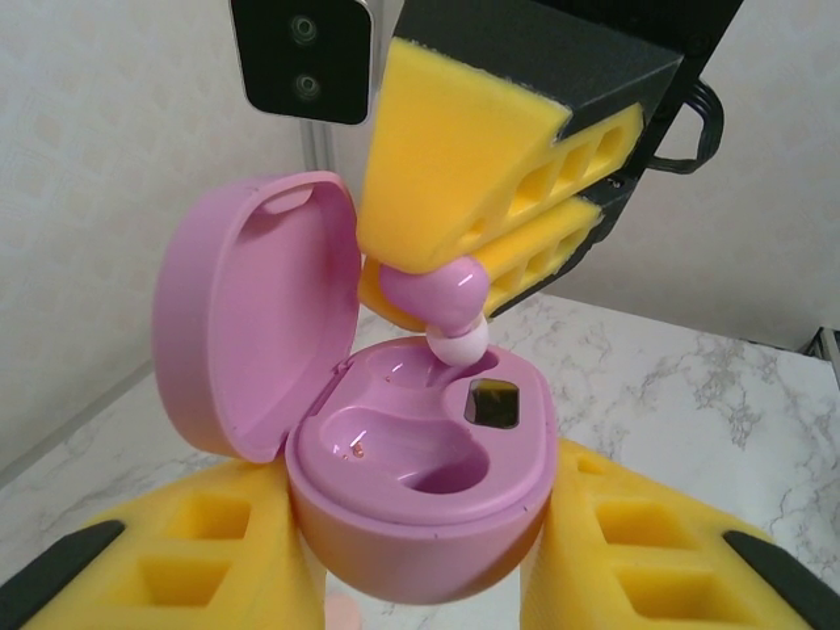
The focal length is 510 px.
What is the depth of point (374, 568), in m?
0.062
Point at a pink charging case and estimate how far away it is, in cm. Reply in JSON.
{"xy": [421, 462], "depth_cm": 7.5}
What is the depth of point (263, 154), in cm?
71.1
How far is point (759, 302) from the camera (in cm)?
65.5
